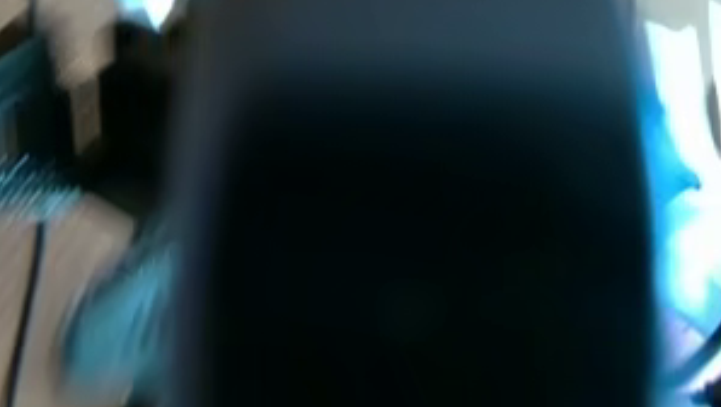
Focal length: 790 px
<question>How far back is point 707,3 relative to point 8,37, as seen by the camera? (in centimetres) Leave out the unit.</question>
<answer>64.6</answer>
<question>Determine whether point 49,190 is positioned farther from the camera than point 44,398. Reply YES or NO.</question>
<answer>NO</answer>
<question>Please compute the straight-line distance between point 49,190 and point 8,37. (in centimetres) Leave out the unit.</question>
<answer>5.2</answer>
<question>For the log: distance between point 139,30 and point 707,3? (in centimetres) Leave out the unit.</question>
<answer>79.2</answer>
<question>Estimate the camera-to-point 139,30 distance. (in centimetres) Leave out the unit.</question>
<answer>25.8</answer>
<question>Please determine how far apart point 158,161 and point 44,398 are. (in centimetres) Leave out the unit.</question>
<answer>24.3</answer>
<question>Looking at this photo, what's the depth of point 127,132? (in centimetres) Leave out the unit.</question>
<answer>26.5</answer>
